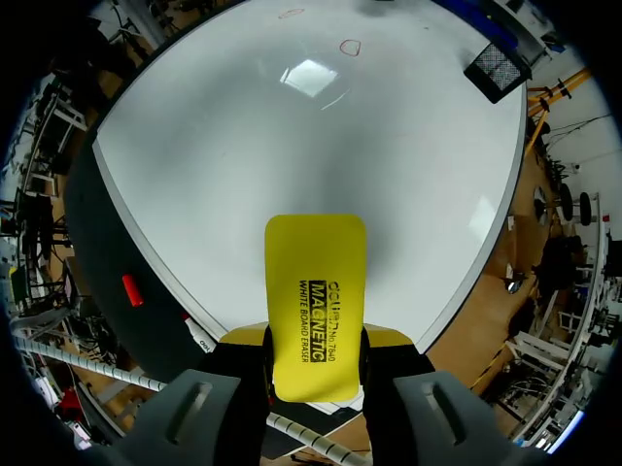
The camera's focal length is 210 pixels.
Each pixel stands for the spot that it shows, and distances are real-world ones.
The segment joining point (x=234, y=208) and point (x=263, y=106) has a length of 10.7 centimeters.
The distance between the lens and point (x=439, y=249) is 16.8 centimeters.
The depth of point (x=386, y=177) exceeds that of point (x=332, y=364) by 8.3 centimeters.
Point (x=332, y=364) lies at a distance from point (x=340, y=177) of about 14.0 centimeters.
The vector from point (x=439, y=249) to point (x=386, y=177) has a length of 8.5 centimeters.
The camera is separated from point (x=263, y=106) by 16.9 centimeters.
